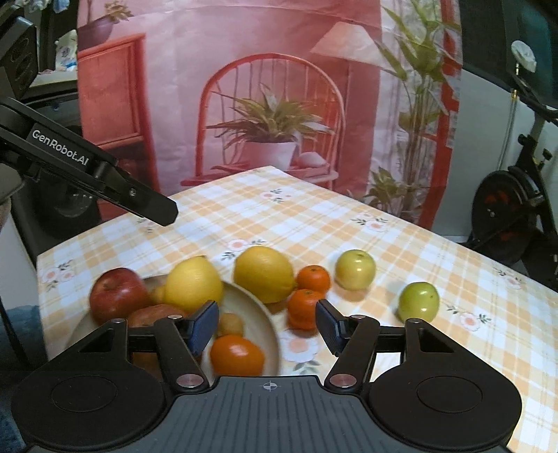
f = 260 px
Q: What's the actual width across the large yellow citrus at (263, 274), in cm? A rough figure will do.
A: about 6 centimetres
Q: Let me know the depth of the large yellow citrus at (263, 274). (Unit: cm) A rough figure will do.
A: about 24 centimetres
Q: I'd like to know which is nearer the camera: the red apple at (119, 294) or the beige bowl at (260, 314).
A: the red apple
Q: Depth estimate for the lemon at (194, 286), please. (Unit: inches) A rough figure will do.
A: about 8 inches
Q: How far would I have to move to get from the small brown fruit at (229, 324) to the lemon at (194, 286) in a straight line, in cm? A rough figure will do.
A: about 4 centimetres
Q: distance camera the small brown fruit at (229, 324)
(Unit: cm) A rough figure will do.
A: about 21 centimetres
